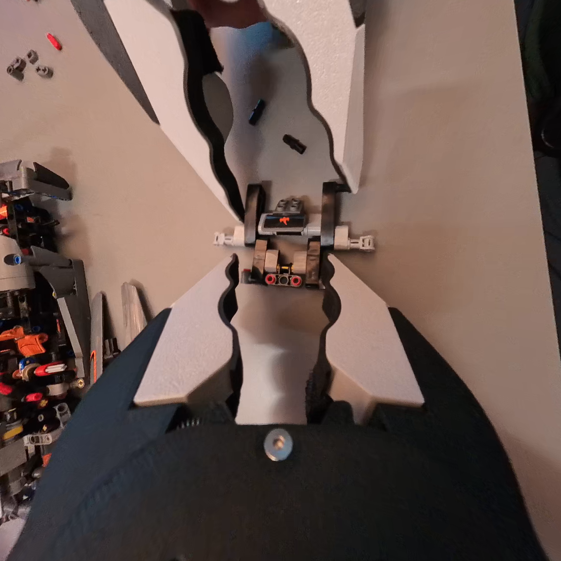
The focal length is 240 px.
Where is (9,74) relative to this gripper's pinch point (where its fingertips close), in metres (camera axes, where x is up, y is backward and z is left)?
(0.167, -0.058, 0.241)

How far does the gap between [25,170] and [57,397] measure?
175mm

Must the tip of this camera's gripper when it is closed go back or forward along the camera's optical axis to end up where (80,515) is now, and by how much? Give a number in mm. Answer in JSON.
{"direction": "back", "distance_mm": 111}

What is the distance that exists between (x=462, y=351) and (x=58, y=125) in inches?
13.95

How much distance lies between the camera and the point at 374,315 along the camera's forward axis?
88 mm

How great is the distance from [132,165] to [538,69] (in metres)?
0.287

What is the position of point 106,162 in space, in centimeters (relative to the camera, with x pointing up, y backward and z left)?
(9.7, -19.4, 14.3)

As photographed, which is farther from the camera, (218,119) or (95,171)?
(95,171)

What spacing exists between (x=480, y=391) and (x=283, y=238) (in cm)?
14.7

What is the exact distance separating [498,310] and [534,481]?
3.68 inches

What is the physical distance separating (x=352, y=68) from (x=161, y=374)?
0.123 m

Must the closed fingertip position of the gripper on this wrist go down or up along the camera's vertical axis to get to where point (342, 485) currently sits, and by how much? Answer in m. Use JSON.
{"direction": "down", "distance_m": 0.053}

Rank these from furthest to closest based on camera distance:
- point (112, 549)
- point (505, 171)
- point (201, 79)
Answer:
point (505, 171) > point (201, 79) > point (112, 549)

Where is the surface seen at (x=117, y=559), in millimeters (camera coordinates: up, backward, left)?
(-43, -36, 25)

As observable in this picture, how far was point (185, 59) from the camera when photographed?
3.71 inches

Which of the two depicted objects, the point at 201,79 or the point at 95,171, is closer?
the point at 201,79

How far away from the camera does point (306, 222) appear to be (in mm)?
144

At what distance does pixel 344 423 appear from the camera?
56mm

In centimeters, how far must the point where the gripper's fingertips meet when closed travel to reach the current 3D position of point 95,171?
17.7

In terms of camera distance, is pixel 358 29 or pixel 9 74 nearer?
pixel 358 29

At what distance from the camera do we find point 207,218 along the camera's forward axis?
0.173m

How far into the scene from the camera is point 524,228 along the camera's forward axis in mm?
129

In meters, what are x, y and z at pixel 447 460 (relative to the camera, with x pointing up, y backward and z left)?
(-0.038, -0.050, -0.035)

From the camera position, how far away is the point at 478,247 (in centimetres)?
13.4

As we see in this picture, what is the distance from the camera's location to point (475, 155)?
13.4 cm

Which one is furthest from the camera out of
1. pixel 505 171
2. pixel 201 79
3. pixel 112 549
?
pixel 505 171

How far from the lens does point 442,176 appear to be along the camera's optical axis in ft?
0.454
